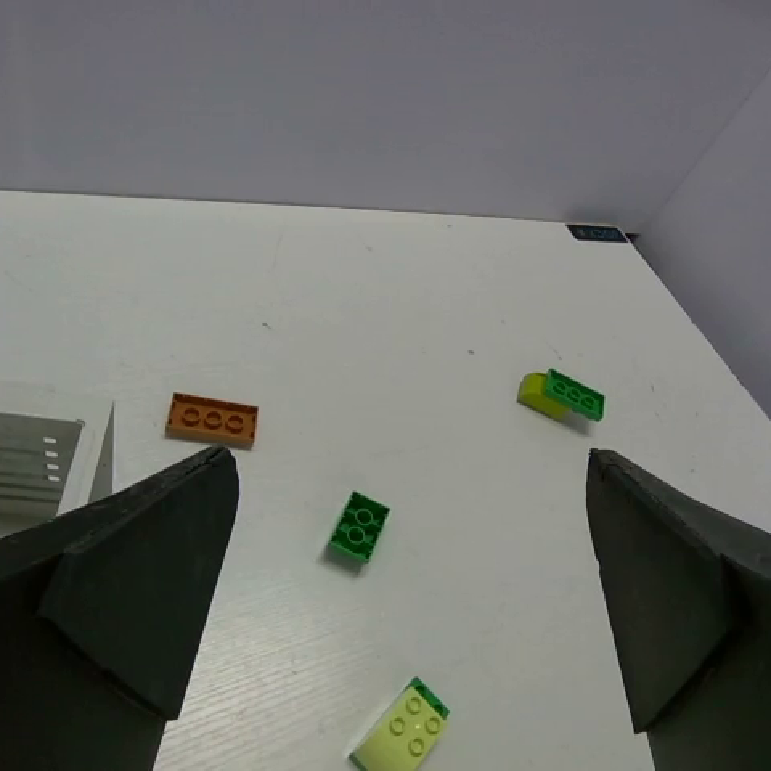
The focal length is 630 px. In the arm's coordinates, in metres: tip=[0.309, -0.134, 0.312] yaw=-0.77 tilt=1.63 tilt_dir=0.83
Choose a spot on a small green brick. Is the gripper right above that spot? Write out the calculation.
Small green brick: at (363, 518)
Going straight down, the gripper lands at: (215, 756)
Offset right in the picture ≈ 0.067 m
Offset up in the picture ≈ 0.160 m
Picture right, in the arm's axes = (cos(yaw), sin(yaw)) = (cos(-0.77), sin(-0.77)) = (0.718, -0.696)
Picture up, in the arm's axes = (-sin(yaw), cos(yaw)) = (0.696, 0.718)
Move = offset right × picture right + offset up × picture up = 0.067 × (0.718, -0.696) + 0.160 × (0.696, 0.718) = (0.159, 0.068) m
Goal = tip + move = (0.309, -0.134) + (0.159, 0.068) = (0.468, -0.066) m
Distance to move = √(0.159² + 0.068²) = 0.173 m
Lined up (within 0.02 m)? 0.173 ≥ 0.02, so no
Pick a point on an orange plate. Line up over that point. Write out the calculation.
Orange plate: at (203, 418)
Going straight down, the gripper lands at: (215, 756)
Offset right in the picture ≈ -0.063 m
Offset up in the picture ≈ 0.217 m
Picture right, in the arm's axes = (cos(yaw), sin(yaw)) = (cos(-0.77), sin(-0.77)) = (0.718, -0.696)
Picture up, in the arm's axes = (-sin(yaw), cos(yaw)) = (0.696, 0.718)
Move = offset right × picture right + offset up × picture up = -0.063 × (0.718, -0.696) + 0.217 × (0.696, 0.718) = (0.106, 0.200) m
Goal = tip + move = (0.309, -0.134) + (0.106, 0.200) = (0.415, 0.066) m
Distance to move = √(0.106² + 0.200²) = 0.226 m
Lined up before moving (within 0.02 m)? 0.226 ≥ 0.02, so no
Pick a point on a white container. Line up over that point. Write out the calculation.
White container: at (20, 453)
Going straight down, the gripper lands at: (215, 756)
Offset right in the picture ≈ -0.140 m
Offset up in the picture ≈ 0.105 m
Picture right, in the arm's axes = (cos(yaw), sin(yaw)) = (cos(-0.77), sin(-0.77)) = (0.718, -0.696)
Picture up, in the arm's axes = (-sin(yaw), cos(yaw)) = (0.696, 0.718)
Move = offset right × picture right + offset up × picture up = -0.140 × (0.718, -0.696) + 0.105 × (0.696, 0.718) = (-0.027, 0.173) m
Goal = tip + move = (0.309, -0.134) + (-0.027, 0.173) = (0.282, 0.039) m
Distance to move = √((-0.027)² + 0.173²) = 0.175 m
Lined up before moving (within 0.02 m)? 0.175 ≥ 0.02, so no
